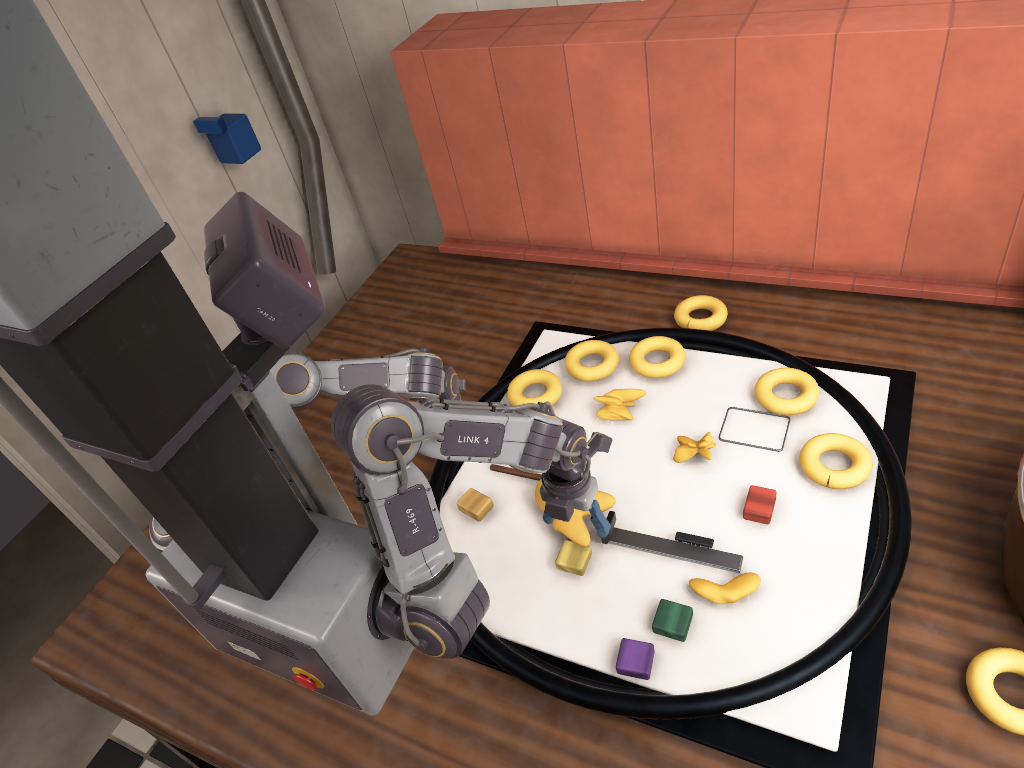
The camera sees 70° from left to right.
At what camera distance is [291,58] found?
248.2cm

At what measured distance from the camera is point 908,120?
5.073 feet

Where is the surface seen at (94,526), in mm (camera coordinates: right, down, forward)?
(-1190, 406, 2098)

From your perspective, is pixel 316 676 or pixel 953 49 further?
pixel 953 49

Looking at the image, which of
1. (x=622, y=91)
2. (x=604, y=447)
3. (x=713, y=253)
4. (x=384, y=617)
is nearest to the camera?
(x=384, y=617)

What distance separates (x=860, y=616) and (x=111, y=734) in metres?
2.152

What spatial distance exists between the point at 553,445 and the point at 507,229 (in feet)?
4.636

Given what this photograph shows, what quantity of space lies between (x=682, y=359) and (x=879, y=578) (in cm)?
64.0

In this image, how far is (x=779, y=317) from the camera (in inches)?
72.02

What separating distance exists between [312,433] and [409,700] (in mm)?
775

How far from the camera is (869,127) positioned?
158.8cm

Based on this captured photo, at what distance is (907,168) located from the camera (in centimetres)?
161.4

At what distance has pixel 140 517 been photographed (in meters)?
2.231

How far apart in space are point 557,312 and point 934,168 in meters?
0.936

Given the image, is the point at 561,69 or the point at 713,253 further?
the point at 713,253

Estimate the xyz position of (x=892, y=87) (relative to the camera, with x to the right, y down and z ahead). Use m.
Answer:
(0.783, -0.610, 1.516)

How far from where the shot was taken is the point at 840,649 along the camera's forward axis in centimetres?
117.6

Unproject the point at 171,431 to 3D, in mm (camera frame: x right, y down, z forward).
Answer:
(-325, 45, 703)

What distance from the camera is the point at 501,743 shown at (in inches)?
47.85

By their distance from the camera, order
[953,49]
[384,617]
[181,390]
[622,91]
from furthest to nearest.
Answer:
[622,91]
[953,49]
[384,617]
[181,390]

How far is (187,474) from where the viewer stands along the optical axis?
0.740 metres

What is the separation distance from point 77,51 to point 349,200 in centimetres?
111.9

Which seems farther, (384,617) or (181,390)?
(384,617)
